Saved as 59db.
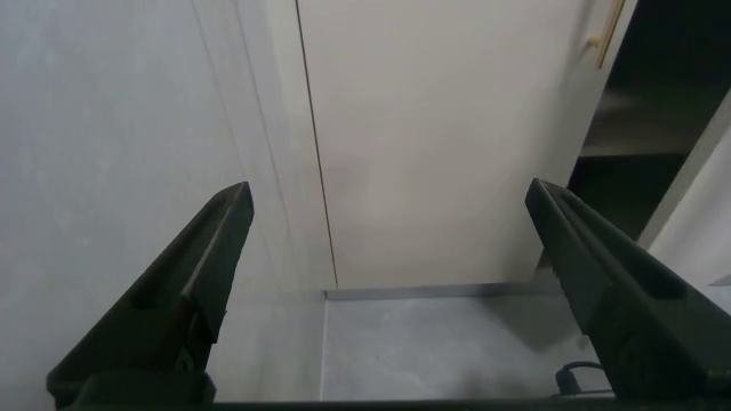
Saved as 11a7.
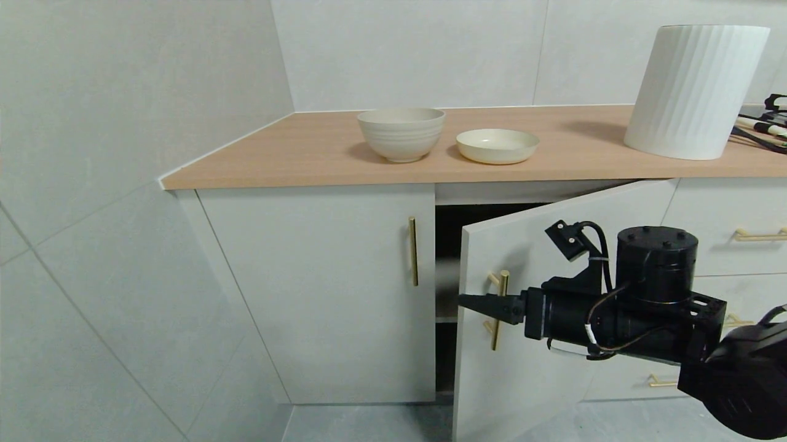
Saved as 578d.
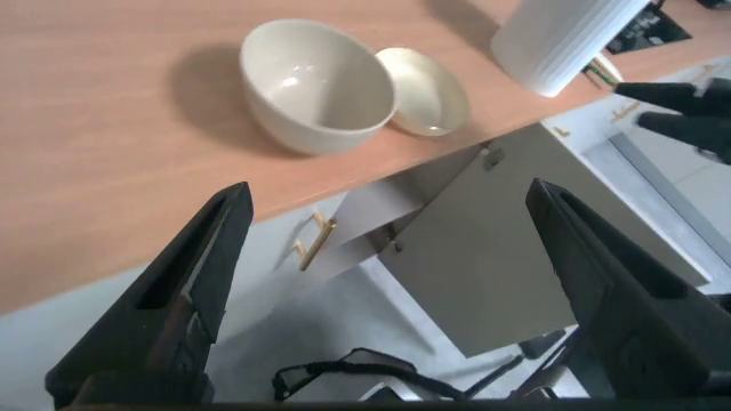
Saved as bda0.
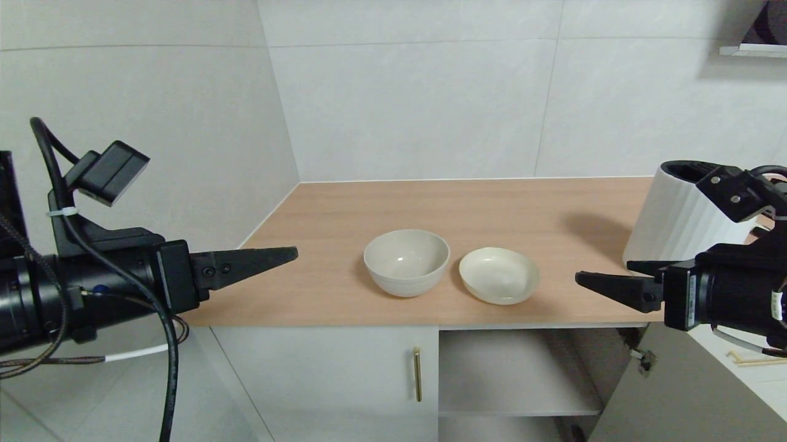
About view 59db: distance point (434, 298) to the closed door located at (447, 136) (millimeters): 439
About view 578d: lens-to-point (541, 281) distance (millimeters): 761
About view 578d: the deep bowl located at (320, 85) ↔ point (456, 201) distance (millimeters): 511
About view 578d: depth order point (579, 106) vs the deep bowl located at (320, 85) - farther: point (579, 106)
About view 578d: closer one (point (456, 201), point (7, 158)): point (7, 158)
